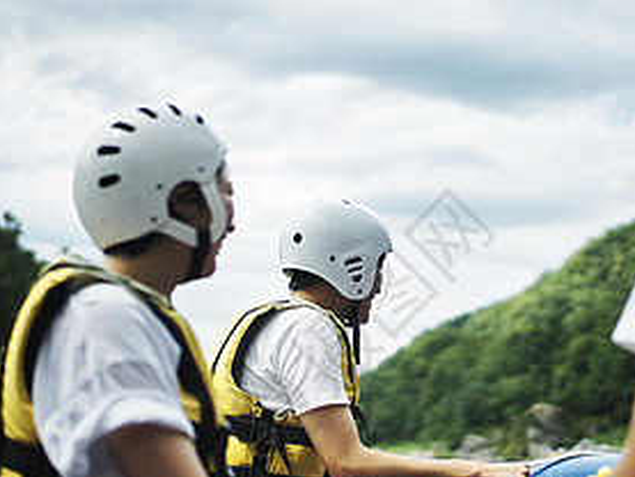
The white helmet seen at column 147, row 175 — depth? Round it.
8 ft

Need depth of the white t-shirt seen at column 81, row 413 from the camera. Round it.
7 ft

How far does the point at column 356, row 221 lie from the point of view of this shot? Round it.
12 ft

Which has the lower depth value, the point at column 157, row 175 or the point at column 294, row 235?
the point at column 157, row 175

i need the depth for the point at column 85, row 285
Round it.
7 ft

